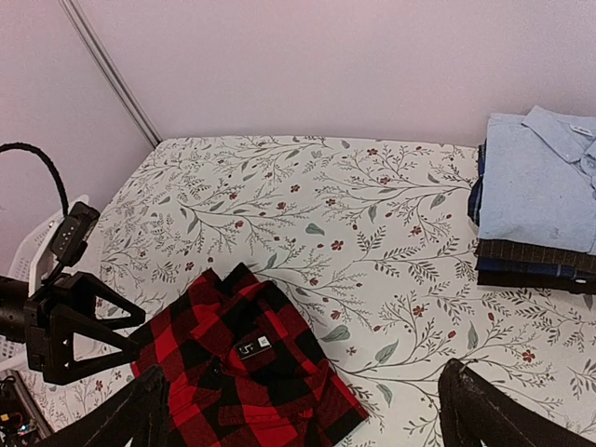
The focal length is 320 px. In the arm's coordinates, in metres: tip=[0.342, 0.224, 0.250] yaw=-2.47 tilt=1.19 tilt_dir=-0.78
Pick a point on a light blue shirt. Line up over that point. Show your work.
Light blue shirt: pixel (538, 195)
Where the gripper would land: (373, 428)
Offset right in the picture ≈ 0.205 m
Offset up in the picture ≈ 0.159 m
Picture right, in the arm's axes = (cos(yaw), sin(yaw)) = (cos(-2.47), sin(-2.47)) = (-0.783, -0.622)
Picture up, in the arm's axes = (-sin(yaw), cos(yaw)) = (0.622, -0.783)
Move = offset right × picture right + offset up × picture up = 0.205 × (-0.783, -0.622) + 0.159 × (0.622, -0.783) = (-0.062, -0.252) m
New position = tip + move = (0.342, 0.224) + (-0.062, -0.252) = (0.280, -0.028) m
Length of the move = √((-0.062)² + (-0.252)²) = 0.260 m
Lined up already (within 0.02 m)? 0.260 ≥ 0.02, so no
